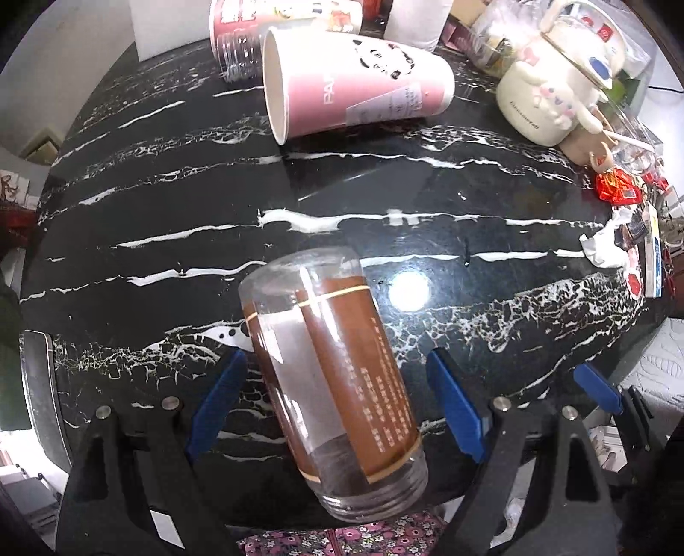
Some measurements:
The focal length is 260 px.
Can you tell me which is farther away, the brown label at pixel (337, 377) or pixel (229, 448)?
Ranking the brown label at pixel (337, 377) and pixel (229, 448) by depth, the farther comes out as pixel (229, 448).
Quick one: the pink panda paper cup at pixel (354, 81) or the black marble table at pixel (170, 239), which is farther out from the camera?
Of the two, the black marble table at pixel (170, 239) and the pink panda paper cup at pixel (354, 81), the farther is the black marble table.
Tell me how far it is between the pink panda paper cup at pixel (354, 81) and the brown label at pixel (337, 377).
The real-world distance between the pink panda paper cup at pixel (354, 81) and the brown label at pixel (337, 377) is approximately 16.1 cm.
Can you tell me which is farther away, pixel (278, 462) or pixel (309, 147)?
In terms of distance to the camera, between pixel (278, 462) and pixel (309, 147) the larger belongs to pixel (309, 147).
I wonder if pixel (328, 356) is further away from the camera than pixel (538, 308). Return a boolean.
False
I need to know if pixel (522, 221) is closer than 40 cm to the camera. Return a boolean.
True
